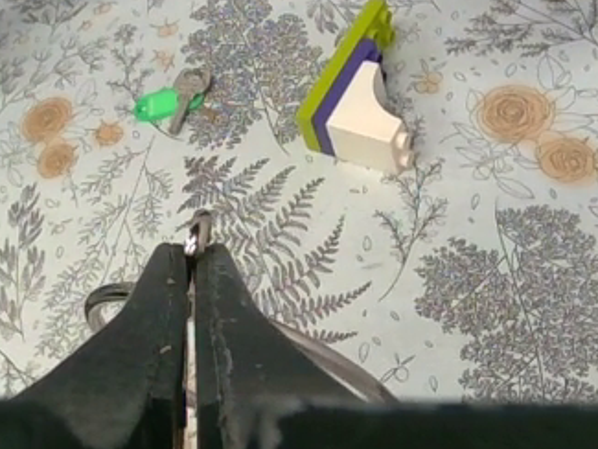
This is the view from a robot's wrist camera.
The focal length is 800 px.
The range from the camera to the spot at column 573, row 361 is 37.3 cm.
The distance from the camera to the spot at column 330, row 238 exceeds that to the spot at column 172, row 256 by 30.0 cm.
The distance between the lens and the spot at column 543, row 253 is 40.2 cm.
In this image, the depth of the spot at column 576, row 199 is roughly 41.3 cm.
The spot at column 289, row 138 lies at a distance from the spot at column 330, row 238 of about 7.5 cm.
